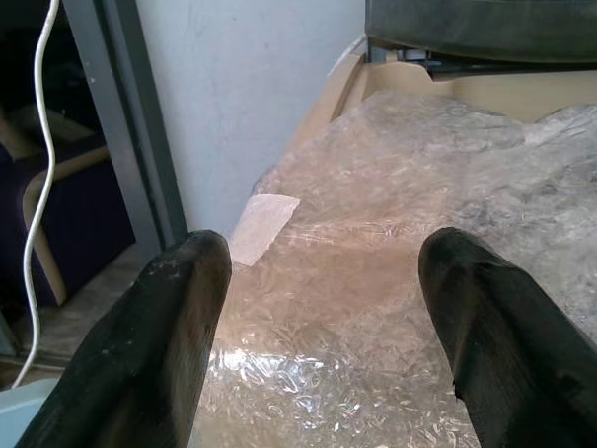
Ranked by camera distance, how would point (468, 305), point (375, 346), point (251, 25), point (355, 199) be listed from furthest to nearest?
1. point (251, 25)
2. point (355, 199)
3. point (375, 346)
4. point (468, 305)

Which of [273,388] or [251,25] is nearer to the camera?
[273,388]

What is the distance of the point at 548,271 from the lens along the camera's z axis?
10.7cm

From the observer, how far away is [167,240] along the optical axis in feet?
2.442

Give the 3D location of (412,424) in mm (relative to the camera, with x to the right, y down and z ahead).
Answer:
(32, 56, 111)

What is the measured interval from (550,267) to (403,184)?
5.8 cm

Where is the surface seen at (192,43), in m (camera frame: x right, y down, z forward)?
(-0.156, -0.266, 0.592)

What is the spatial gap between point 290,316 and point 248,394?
0.030 m

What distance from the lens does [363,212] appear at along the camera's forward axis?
143mm

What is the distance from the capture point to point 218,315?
10.8 cm

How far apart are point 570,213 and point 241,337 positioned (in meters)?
0.104

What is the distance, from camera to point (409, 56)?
1.297 feet

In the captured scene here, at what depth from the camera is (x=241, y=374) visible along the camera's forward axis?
0.122 metres

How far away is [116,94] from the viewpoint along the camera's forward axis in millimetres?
588

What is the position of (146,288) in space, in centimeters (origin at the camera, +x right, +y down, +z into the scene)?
(-2.7, 1.1, 7.1)

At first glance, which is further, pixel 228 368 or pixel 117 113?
pixel 117 113

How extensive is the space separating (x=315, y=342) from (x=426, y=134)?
0.102 m

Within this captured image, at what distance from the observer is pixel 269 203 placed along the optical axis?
0.539 ft

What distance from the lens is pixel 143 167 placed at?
665 mm

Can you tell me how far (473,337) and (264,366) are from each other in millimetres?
68

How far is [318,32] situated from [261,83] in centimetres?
11.3

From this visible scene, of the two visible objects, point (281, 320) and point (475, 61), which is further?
point (475, 61)

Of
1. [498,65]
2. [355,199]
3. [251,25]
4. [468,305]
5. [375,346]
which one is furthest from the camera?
[251,25]
